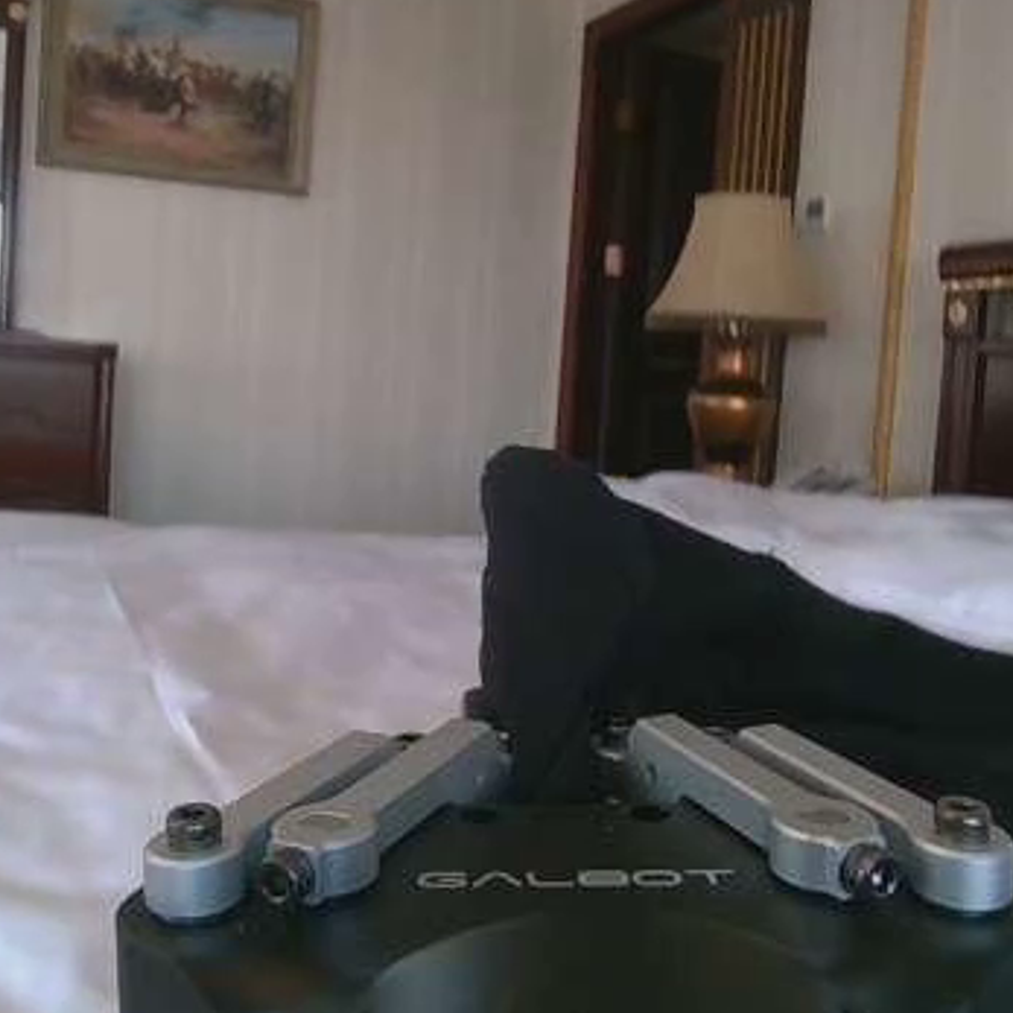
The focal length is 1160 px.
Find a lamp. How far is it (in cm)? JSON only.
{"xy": [742, 281], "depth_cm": 264.7}
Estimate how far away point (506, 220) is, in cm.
392.3
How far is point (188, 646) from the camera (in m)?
0.873
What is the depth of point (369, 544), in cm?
154.3
